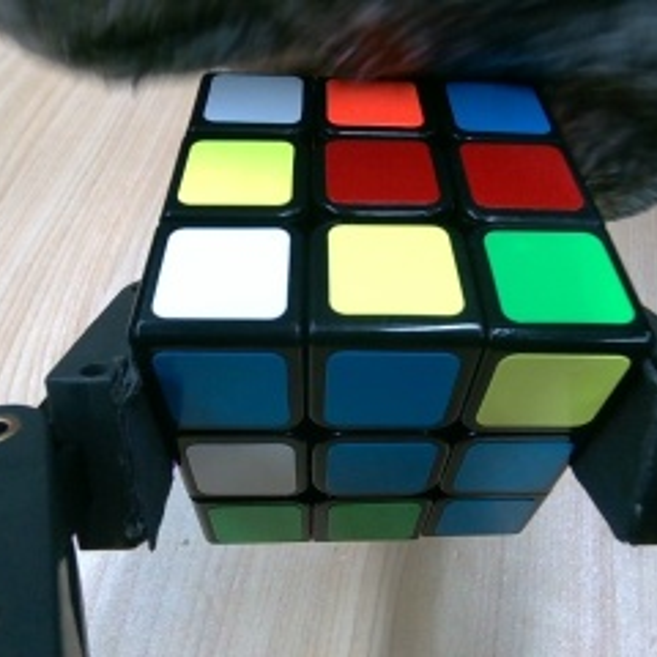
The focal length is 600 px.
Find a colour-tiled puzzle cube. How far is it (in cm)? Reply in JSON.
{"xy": [392, 329], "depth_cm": 7.2}
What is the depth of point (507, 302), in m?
0.075
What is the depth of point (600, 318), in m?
0.075
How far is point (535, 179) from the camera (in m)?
0.087
